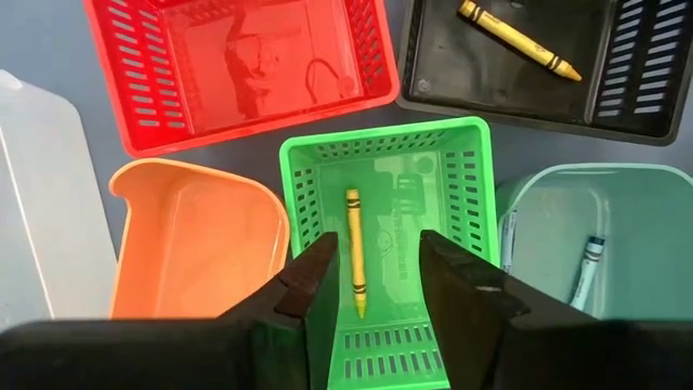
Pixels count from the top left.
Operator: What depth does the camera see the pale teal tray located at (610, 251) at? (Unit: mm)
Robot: 242mm
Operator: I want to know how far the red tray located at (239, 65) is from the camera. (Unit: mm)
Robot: 236mm
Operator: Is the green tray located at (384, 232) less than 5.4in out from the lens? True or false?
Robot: false
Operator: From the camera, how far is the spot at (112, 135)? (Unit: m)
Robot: 0.245m
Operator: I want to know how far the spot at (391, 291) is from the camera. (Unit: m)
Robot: 0.251m
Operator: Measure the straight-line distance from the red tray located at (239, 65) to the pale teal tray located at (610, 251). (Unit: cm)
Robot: 28.4cm
